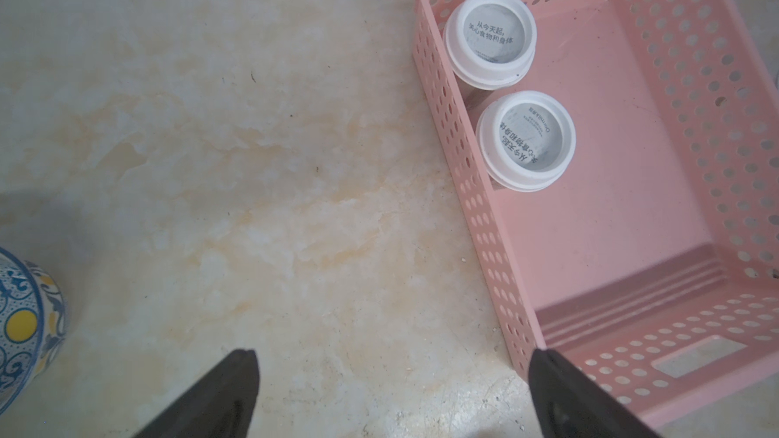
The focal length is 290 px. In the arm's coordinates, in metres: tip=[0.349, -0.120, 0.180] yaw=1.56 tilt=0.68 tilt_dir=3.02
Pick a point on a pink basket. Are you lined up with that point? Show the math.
Pink basket: at (627, 205)
Where the gripper would land if lowered vertically: (367, 291)
Offset right in the picture ≈ 0.252 m
Offset up in the picture ≈ 0.074 m
Picture right, in the arm's axes = (cos(yaw), sin(yaw)) = (cos(1.56), sin(1.56)) = (0.011, 1.000)
Picture up, in the arm's axes = (-sin(yaw), cos(yaw)) = (-1.000, 0.011)
Move = offset right · picture right + offset up · picture up = 0.252 · (0.011, 1.000) + 0.074 · (-1.000, 0.011) = (-0.071, 0.253) m
New position = tip + move = (0.349, -0.120) + (-0.071, 0.253) = (0.278, 0.133) m
Length of the move = √((-0.071)² + 0.253²) = 0.263 m
Lined up (within 0.02 m)? 0.263 ≥ 0.02, so no
